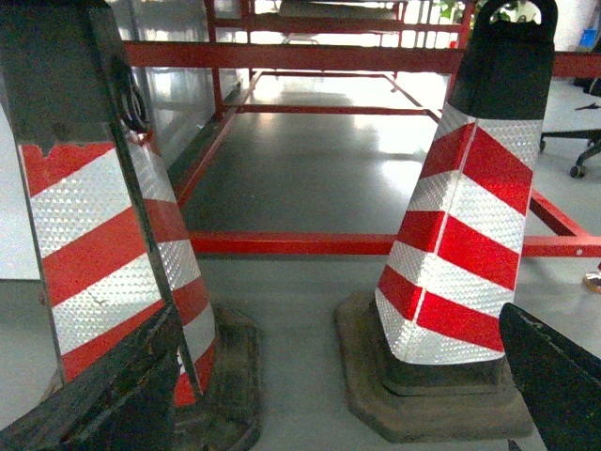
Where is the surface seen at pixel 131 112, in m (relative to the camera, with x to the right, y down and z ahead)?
(-0.196, -0.135, 0.415)

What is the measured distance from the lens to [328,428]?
64.6 centimetres

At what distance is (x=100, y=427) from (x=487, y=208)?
1.826 ft

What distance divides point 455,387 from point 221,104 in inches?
72.08

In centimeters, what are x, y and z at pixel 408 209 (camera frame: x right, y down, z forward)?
(17.1, -4.2, 65.4)

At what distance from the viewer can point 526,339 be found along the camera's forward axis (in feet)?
0.30

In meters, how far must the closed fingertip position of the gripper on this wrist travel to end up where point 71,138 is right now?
0.41

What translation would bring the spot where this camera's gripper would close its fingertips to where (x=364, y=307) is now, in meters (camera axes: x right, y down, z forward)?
(0.116, 0.144, 0.757)

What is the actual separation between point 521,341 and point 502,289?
0.56 metres

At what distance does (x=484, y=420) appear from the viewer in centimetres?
63.6

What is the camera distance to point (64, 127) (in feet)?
1.27

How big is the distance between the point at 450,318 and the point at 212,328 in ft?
1.33

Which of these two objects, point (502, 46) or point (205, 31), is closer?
point (502, 46)

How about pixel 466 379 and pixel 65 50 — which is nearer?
pixel 65 50

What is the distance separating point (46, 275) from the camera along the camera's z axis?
0.45m

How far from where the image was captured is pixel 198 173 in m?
1.29

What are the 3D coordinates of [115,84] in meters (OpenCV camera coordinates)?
(-0.201, -0.156, 0.391)

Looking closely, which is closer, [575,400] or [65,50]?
[575,400]

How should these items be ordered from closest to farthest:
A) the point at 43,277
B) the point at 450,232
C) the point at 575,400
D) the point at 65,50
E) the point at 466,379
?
the point at 575,400, the point at 65,50, the point at 43,277, the point at 450,232, the point at 466,379

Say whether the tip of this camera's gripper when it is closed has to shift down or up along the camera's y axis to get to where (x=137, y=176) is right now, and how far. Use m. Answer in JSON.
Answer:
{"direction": "up", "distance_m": 0.088}

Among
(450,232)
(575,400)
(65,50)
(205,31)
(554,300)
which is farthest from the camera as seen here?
(205,31)

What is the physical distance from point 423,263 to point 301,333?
357 millimetres

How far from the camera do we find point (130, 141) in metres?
0.41

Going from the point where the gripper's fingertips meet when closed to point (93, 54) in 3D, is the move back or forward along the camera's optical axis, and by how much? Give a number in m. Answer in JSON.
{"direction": "forward", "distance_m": 0.267}

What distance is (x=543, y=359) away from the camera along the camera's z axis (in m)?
0.08

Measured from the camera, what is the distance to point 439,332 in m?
0.62

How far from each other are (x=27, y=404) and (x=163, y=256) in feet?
1.40
